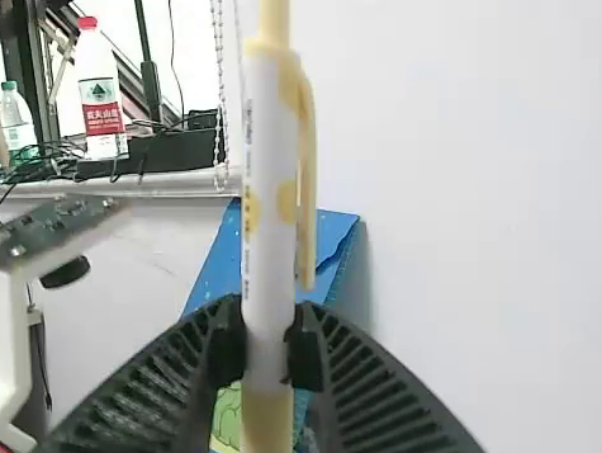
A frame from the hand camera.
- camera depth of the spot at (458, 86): 0.459 m
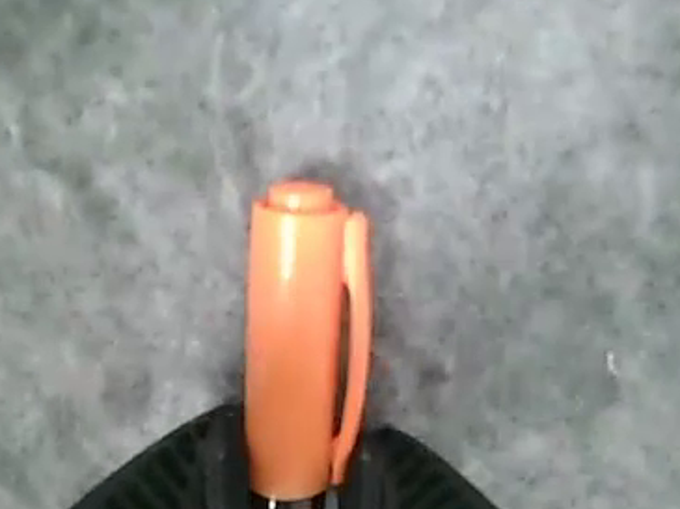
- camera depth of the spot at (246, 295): 0.139 m
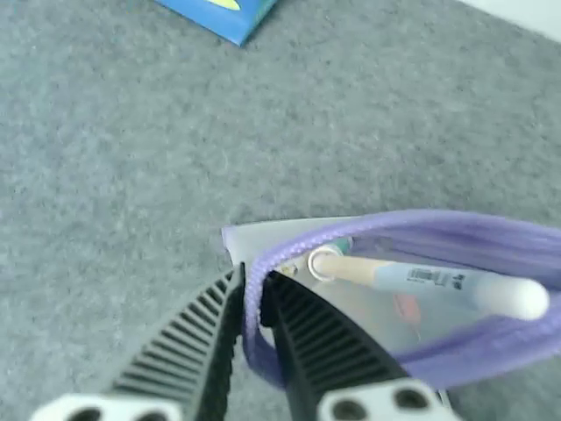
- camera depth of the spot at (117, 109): 0.324 m
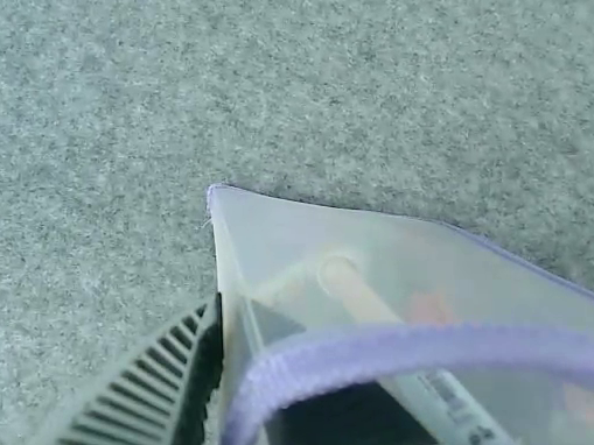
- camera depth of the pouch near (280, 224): 0.264 m
